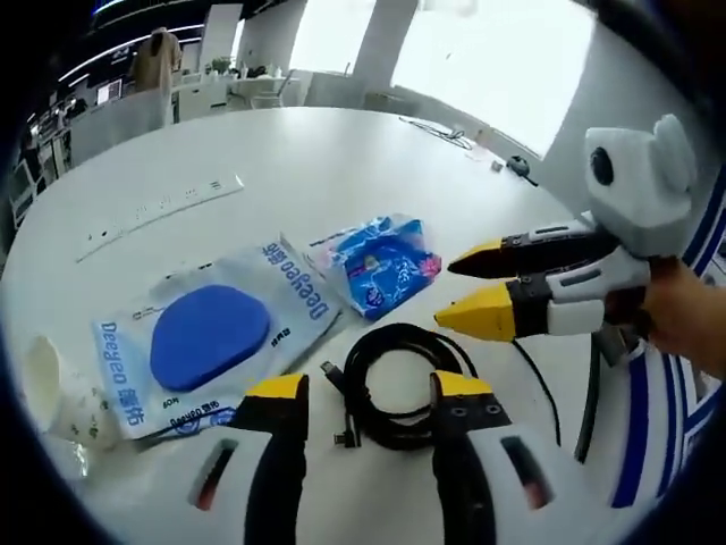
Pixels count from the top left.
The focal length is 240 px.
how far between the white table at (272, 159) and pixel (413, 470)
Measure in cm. 48.8 cm.
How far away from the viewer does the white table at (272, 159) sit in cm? 38.7 cm.
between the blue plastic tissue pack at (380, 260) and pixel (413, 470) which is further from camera The blue plastic tissue pack at (380, 260).
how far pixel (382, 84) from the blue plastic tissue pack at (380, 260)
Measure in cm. 279.8 cm.
